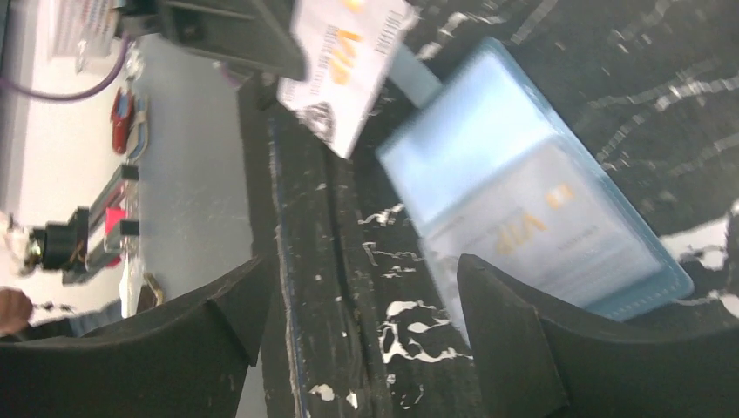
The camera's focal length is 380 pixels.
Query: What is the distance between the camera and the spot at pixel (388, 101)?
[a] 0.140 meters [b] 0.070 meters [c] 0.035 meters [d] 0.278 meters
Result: d
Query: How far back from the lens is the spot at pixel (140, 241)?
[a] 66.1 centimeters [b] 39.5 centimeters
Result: a
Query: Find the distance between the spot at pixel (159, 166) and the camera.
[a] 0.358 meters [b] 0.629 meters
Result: b
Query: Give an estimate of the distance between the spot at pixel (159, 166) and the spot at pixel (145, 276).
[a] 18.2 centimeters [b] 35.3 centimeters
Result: a
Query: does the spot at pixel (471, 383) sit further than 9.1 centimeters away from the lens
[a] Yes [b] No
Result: a
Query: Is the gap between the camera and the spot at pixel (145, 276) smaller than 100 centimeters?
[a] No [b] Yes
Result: b
